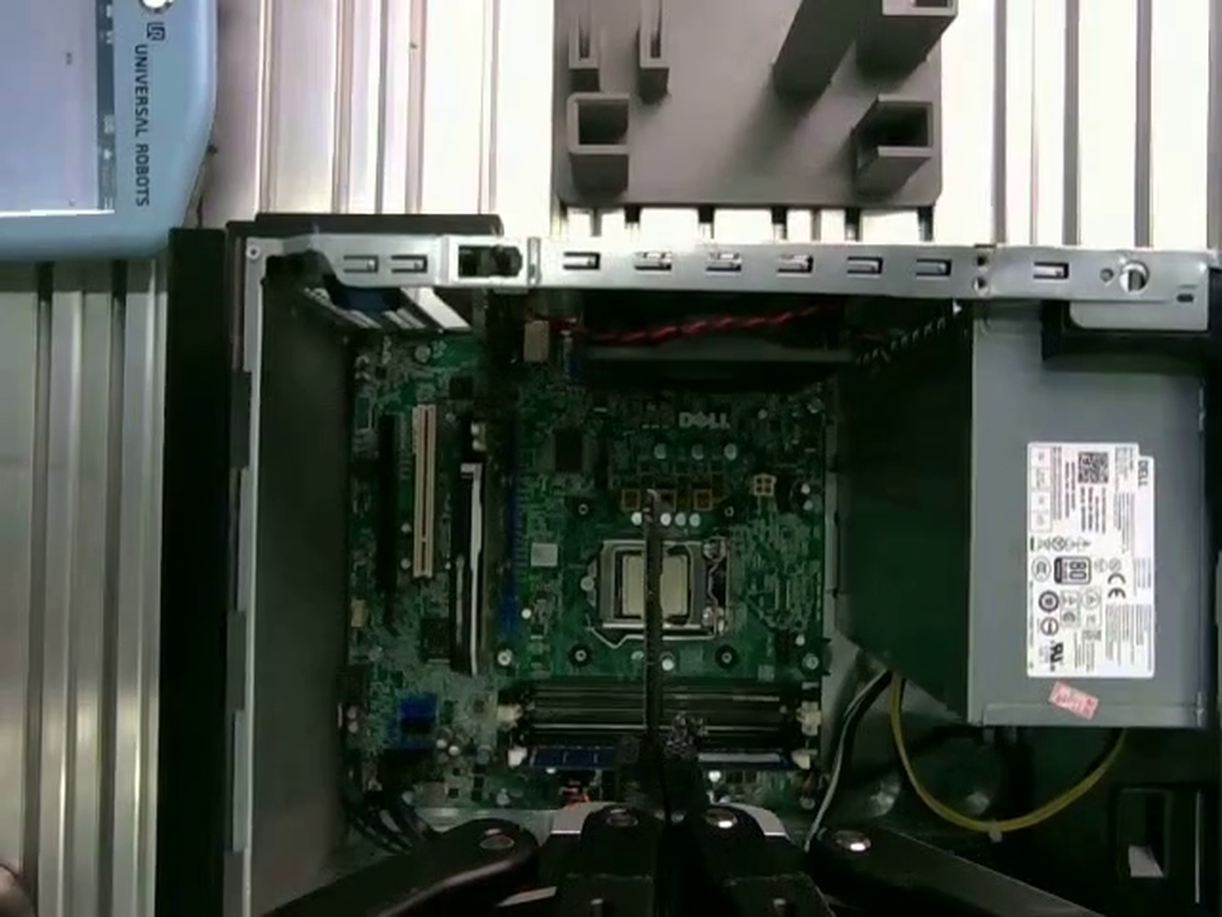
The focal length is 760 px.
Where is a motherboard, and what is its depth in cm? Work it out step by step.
Pixel: (506, 478)
Edges: (352, 571), (823, 571)
Size in pixels = 823 - 352 = 471 px
Real size ≈ 24.4 cm
Depth = focal length · real size / size in pixels = 760 · 24.4 / 471 = 39.4 cm
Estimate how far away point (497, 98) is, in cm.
40.5
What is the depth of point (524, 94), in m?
0.405
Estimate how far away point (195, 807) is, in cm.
23.3
